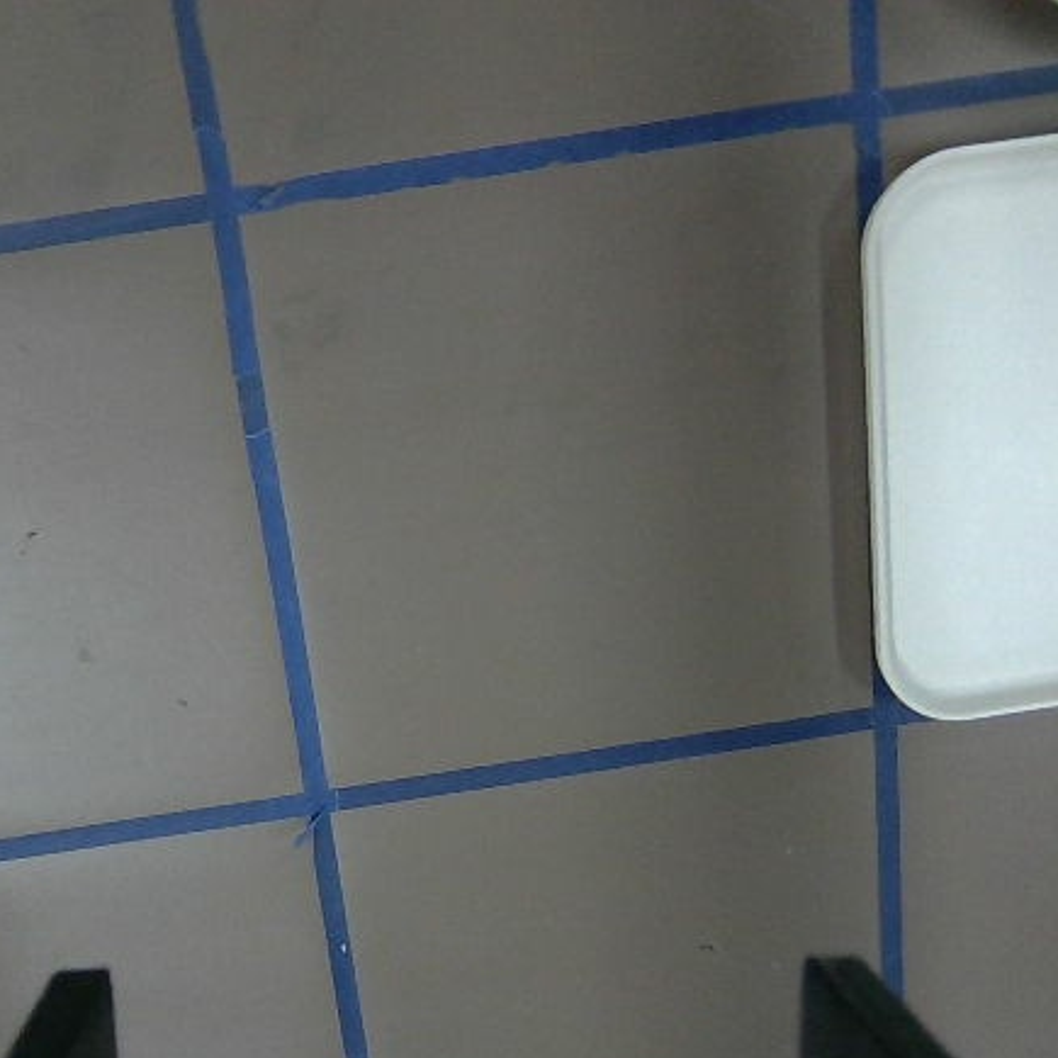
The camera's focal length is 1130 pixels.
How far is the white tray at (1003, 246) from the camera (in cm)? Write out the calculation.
Actual size ≈ 22.3 cm
Opposite edges: (1002, 144), (1002, 711)
Apparent size = 711 - 144 = 567 px
Depth = focal length * actual size / apparent size = 1130 * 22.3 / 567 = 44.4 cm
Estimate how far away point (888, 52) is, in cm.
40.8
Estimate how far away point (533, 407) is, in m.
0.436
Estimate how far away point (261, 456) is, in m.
0.437
